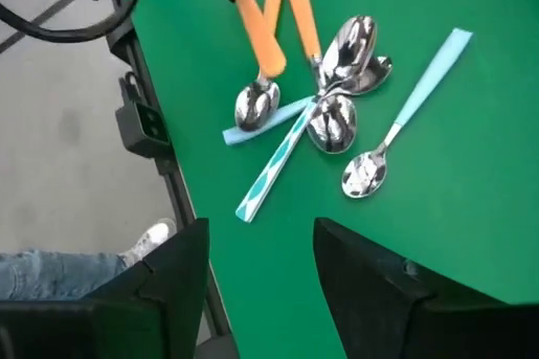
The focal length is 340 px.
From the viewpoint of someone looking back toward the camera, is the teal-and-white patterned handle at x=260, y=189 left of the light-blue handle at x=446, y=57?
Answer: no
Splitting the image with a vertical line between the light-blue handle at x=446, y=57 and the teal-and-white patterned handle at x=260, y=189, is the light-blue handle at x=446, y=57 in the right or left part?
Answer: right
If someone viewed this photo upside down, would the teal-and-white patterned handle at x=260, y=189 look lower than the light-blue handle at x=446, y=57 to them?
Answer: no
